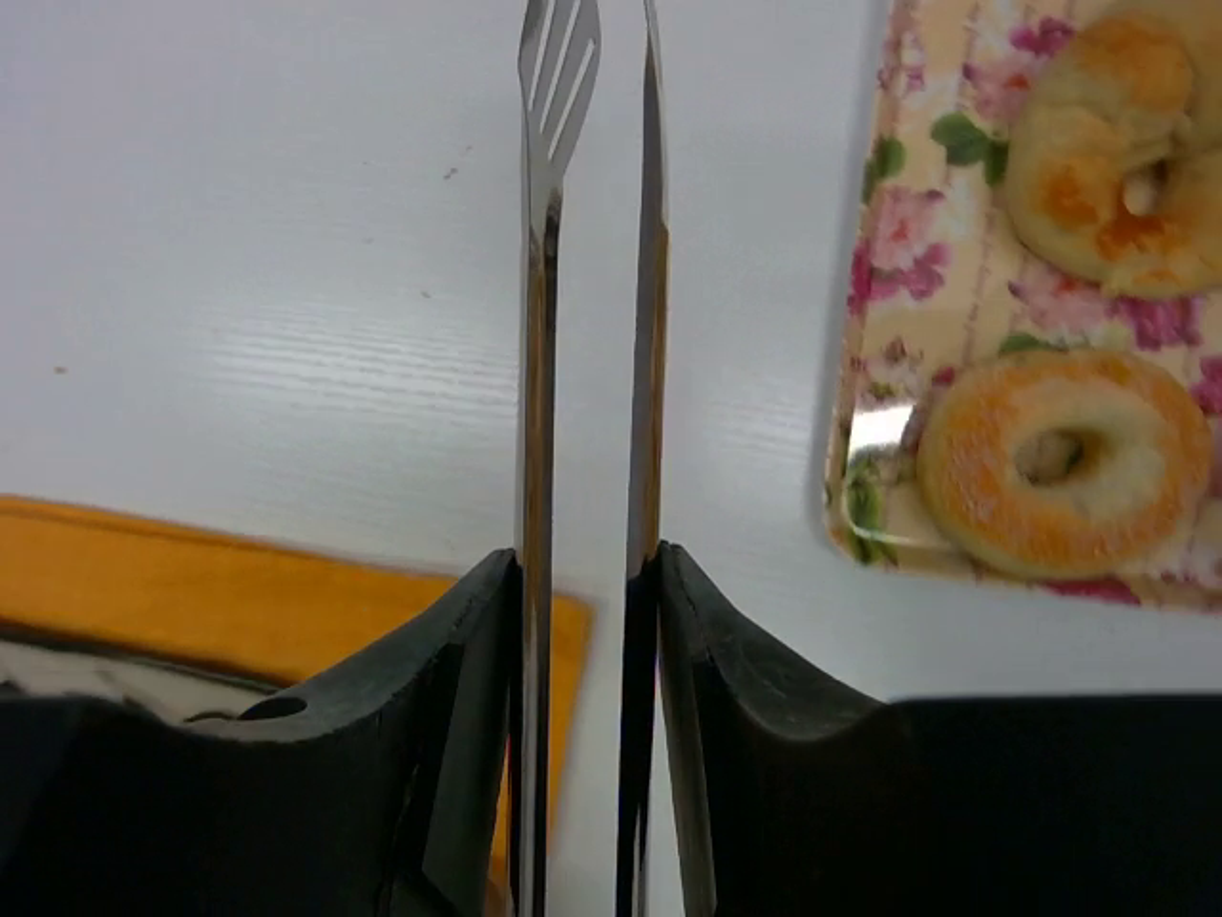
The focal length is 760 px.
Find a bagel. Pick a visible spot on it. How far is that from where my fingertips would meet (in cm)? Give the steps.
Where the fingertips would meet: pixel (588, 561), depth ≈ 14.9 cm
Bagel: pixel (1135, 482), depth ≈ 25.7 cm
Ahead = object depth - fingertip depth = 25.7 - 14.9 = 10.8 cm
Right of the fingertips ≈ 18.4 cm
Down from the fingertips ≈ -1.3 cm
Straight-line distance = sqrt(ahead^2 + right^2 + down^2) = sqrt(10.8^2 + 18.4^2 + (-1.3)^2) = 21.4 cm
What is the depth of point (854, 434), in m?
0.298
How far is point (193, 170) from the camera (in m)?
0.312
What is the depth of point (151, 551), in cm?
31.9
